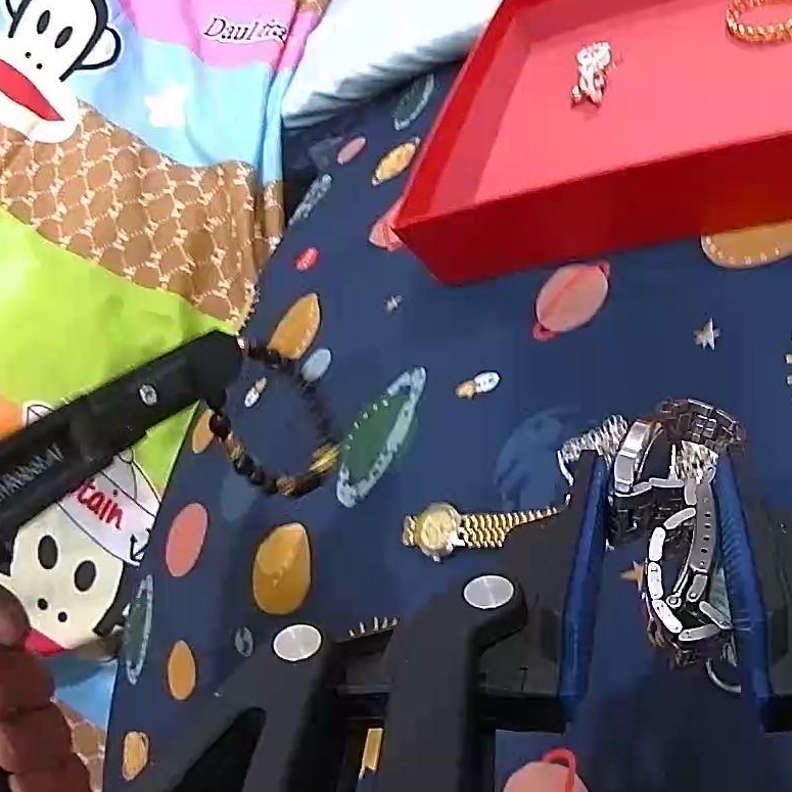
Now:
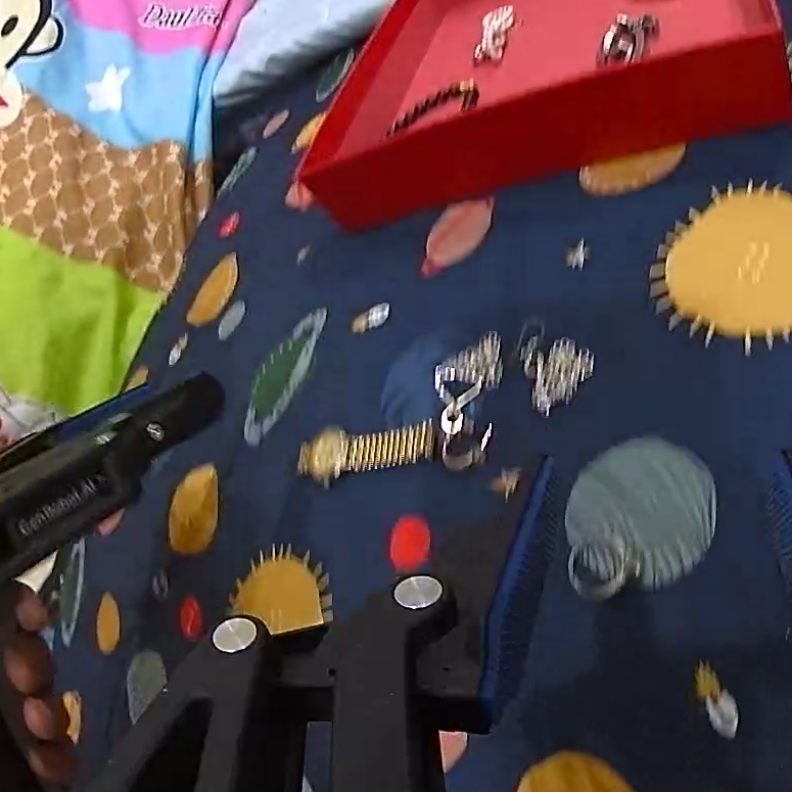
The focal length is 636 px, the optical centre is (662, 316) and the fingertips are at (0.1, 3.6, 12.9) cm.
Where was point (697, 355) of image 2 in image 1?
out of view
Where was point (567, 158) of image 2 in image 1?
[686, 223]
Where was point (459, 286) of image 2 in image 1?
[576, 359]
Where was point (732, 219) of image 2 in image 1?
out of view
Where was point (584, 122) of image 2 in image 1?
[702, 182]
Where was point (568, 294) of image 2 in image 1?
[698, 375]
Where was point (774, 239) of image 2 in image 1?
out of view
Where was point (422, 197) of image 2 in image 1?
[528, 253]
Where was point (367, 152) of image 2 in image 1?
[469, 203]
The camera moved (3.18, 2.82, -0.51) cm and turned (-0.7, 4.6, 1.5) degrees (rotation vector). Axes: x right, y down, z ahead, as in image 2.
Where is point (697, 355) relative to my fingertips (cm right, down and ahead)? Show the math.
In image 1: out of view, so can't triangulate
Estimated depth ≈ 21.4 cm
Right of the camera = (x - centre x) × depth / focal length = (697 - 662) × 21.4 / 636 = 1.2 cm
Down from the camera = (y - centre y) × depth / focal length = (355 - 316) × 21.4 / 636 = 1.3 cm
Offset = (right, down, depth) - fingertips = (1.2, 1.3, 21.4) - (0.1, 3.6, 12.9) = (1.1, -2.3, 8.5) cm
Would the fingertips close on that exact spot? no
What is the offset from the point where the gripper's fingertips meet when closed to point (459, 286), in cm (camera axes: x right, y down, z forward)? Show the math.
In image 1: (576, 359)
Lens distortion: small
Without the rotation = (576, 359) rotated by (0.7, -4.6, -1.5) degrees = (524, 355)
Parallax in y = 355 - 286 = 69 px
Pixels from centre = 355 - 316 = 39 px
Depth = (focal length × move down - pixels from centre × move ahead) / parallax = (636 × 2.82 - 39 × (-0.51)) / 69 = (1793.52 - (-19.89)) / 69 = 1813.41 / 69 = 26.3 cm
Right of the camera ≈ -8.7 cm
Down from the camera ≈ -1.3 cm
Offset = (right, down, depth) - fingertips = (-8.7, -1.3, 26.3) - (0.1, 3.6, 12.9) = (-8.8, -4.9, 13.4) cm
Would the fingertips close on that exact spot? no
